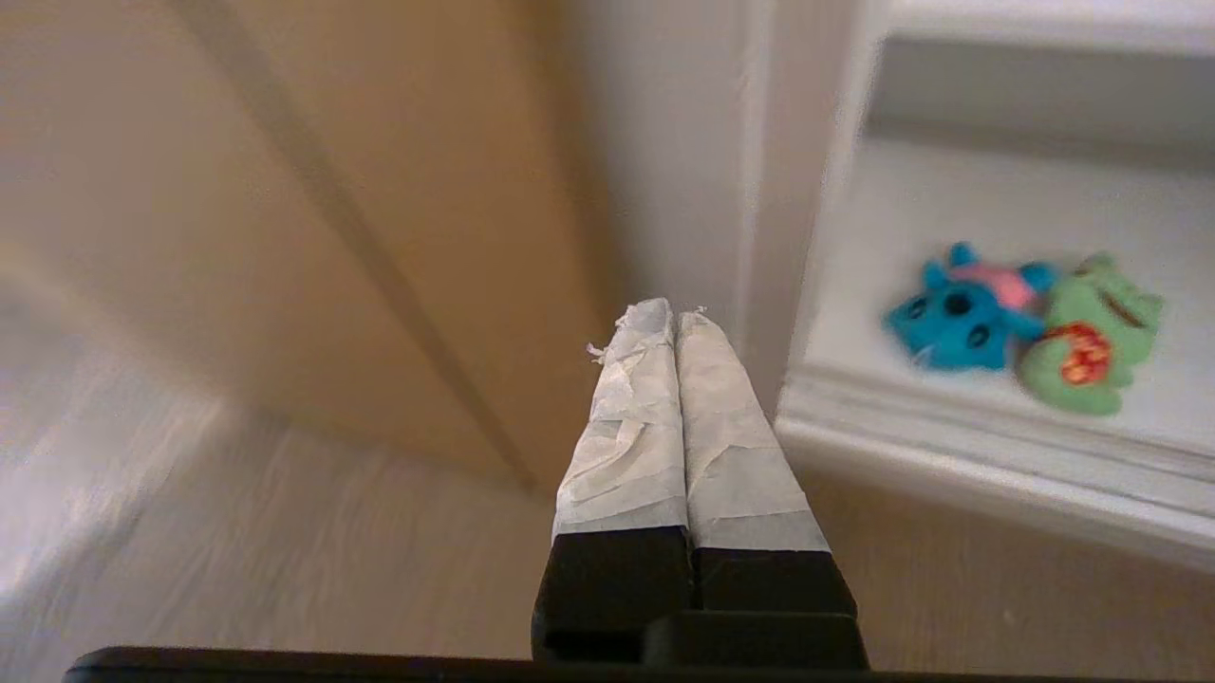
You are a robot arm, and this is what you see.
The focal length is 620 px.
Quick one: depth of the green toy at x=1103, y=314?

About 25.8 inches.

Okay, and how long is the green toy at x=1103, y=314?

About 6.4 inches.

